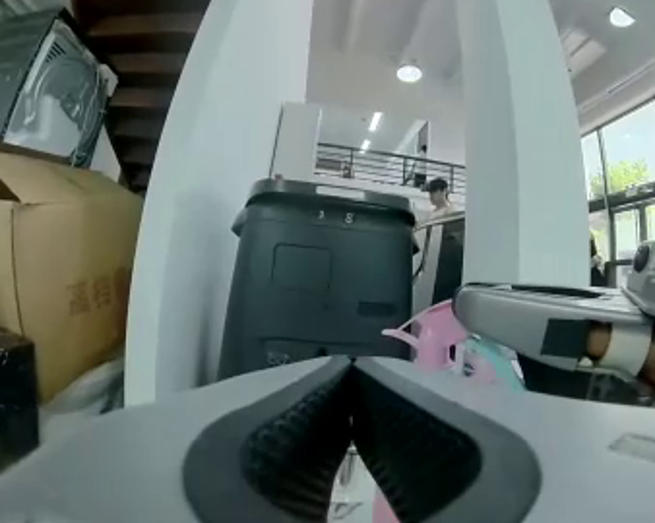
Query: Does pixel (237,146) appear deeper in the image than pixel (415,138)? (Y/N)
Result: N
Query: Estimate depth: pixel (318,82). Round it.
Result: Approximately 5.52 m
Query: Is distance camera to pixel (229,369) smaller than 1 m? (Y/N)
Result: Y
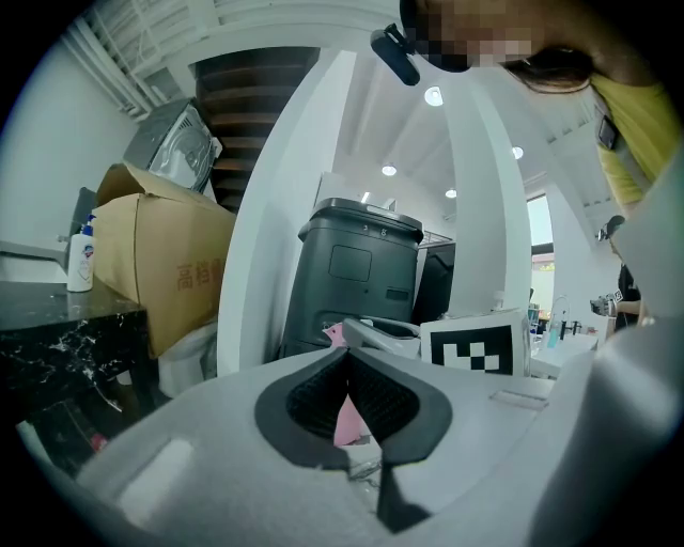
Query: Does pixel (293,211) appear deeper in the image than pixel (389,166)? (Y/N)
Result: N
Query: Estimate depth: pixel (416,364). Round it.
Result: Approximately 0.08 m
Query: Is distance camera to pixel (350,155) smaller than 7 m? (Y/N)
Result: Y
